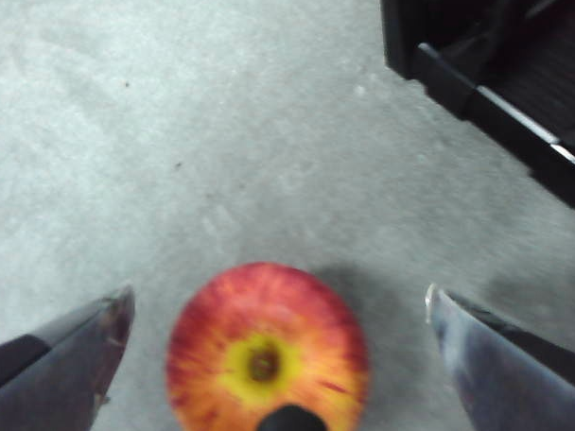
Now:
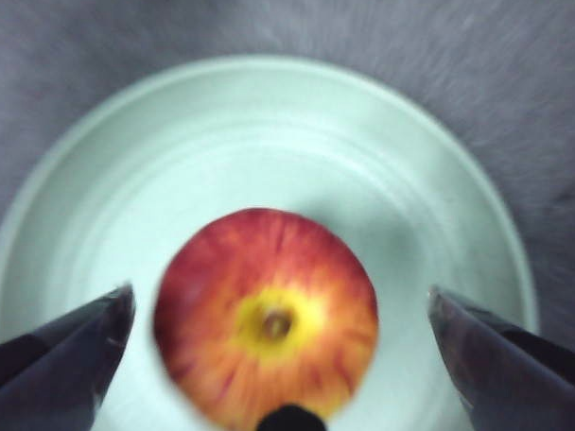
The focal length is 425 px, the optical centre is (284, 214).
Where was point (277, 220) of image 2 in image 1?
moved
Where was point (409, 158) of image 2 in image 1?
out of view
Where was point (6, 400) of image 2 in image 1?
on the gripper
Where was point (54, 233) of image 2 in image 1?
out of view
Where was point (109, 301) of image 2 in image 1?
on the gripper
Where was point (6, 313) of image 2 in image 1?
out of view
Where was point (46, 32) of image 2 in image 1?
[160, 421]
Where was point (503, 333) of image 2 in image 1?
on the gripper
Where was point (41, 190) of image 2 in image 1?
out of view
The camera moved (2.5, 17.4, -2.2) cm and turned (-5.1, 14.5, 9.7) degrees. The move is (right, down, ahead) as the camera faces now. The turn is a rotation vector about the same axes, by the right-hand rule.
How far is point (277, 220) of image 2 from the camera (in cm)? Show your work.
Match in image 1: it moved, so can't triangulate
Depth by eye ≈ 11.4 cm
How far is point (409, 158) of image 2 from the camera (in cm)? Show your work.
Match in image 1: out of view, so can't triangulate
Depth by eye ≈ 17.0 cm
